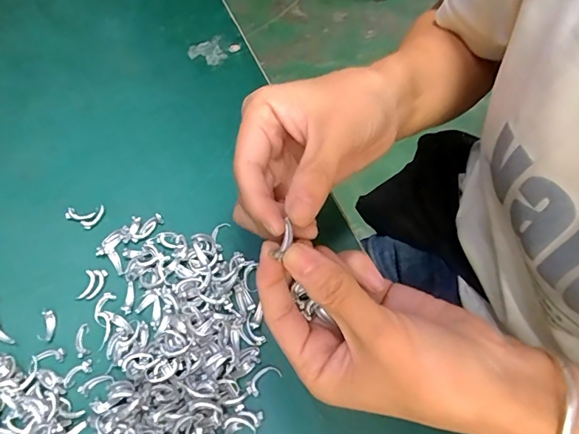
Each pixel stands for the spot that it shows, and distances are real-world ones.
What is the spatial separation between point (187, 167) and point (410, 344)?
0.756 feet

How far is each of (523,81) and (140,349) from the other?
0.28 m

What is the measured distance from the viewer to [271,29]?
1499 millimetres

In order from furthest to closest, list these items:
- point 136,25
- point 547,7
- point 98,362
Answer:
point 136,25 > point 98,362 > point 547,7

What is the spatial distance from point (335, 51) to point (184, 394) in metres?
1.41

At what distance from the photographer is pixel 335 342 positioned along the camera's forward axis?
8.54 inches

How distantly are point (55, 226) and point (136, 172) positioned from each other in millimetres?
70

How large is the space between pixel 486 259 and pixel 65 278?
309 mm

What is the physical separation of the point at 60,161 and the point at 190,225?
0.12 meters

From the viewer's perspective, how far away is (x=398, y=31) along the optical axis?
1.57 meters

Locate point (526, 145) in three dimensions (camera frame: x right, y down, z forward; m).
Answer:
(0.130, -0.040, 0.249)

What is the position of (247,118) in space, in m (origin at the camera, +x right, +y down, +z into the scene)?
(-0.021, -0.049, 0.228)

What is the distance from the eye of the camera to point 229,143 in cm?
36.1

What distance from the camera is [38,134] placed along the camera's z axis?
36.8 centimetres

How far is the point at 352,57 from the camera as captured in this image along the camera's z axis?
150.9cm

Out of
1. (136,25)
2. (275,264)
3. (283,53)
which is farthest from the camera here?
(283,53)

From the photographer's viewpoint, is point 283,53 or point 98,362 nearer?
point 98,362

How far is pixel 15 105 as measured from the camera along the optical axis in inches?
15.28

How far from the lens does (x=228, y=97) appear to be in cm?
38.3

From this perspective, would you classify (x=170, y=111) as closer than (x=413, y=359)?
No

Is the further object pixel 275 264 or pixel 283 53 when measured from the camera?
pixel 283 53

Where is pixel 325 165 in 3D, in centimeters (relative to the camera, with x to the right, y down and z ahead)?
(1.6, -2.4, 20.9)

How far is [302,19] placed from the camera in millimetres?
1521
